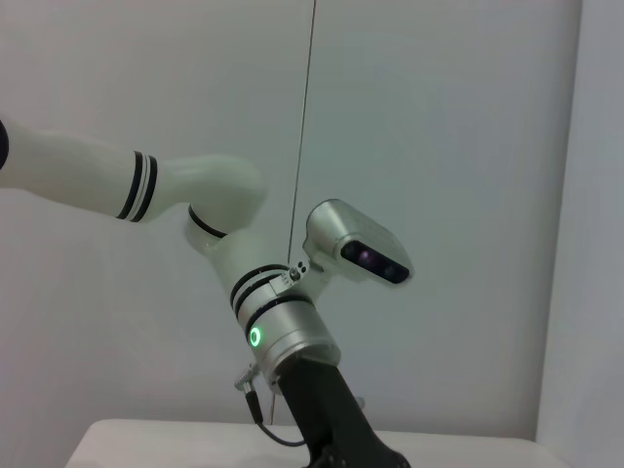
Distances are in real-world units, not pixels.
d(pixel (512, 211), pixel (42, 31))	0.61 m
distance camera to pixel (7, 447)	0.72 m
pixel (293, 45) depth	0.72 m
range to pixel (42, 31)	0.69 m
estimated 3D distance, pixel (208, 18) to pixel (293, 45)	0.11 m
